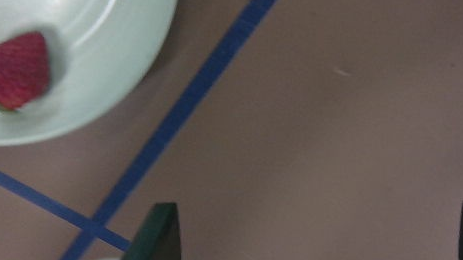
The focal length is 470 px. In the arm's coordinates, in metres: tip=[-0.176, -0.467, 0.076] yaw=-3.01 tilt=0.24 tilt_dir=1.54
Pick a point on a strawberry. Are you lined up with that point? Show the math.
Strawberry: pixel (8, 73)
Spot straight below the gripper: (316, 110)
Offset right in the image ~ -0.131 m
Offset up in the image ~ 0.030 m
Image right, in the arm's axes = (cos(yaw), sin(yaw)) = (cos(-3.01), sin(-3.01)) = (-0.991, -0.131)
Image up, in the arm's axes = (-sin(yaw), cos(yaw)) = (0.131, -0.991)
Move = offset right * image right + offset up * image up = -0.131 * (-0.991, -0.131) + 0.030 * (0.131, -0.991) = (0.134, -0.013) m
New position = tip + move = (-0.176, -0.467) + (0.134, -0.013) = (-0.042, -0.480) m
Length of the move = sqrt(0.134**2 + (-0.013)**2) = 0.135 m
Lined up (within 0.02 m)? 0.135 >= 0.02, so no
